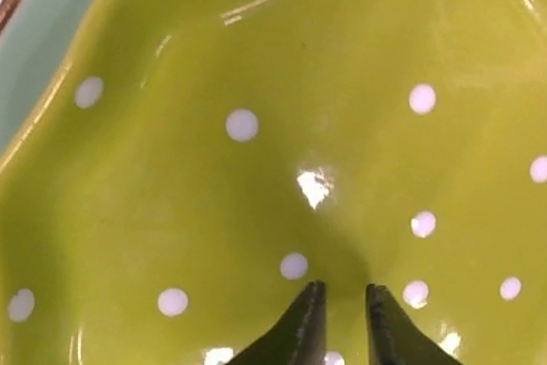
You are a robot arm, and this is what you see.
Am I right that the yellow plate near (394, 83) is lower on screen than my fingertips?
No

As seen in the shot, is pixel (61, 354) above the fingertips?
No

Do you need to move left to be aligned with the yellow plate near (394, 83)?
No

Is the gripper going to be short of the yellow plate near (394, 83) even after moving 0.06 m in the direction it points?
No

